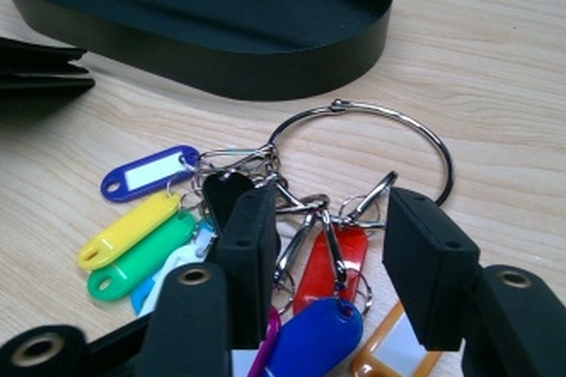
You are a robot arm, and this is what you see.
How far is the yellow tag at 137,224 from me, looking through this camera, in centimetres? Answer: 15.0 cm
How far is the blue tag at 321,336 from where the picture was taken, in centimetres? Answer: 12.0 cm
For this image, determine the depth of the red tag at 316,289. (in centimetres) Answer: 13.5 cm
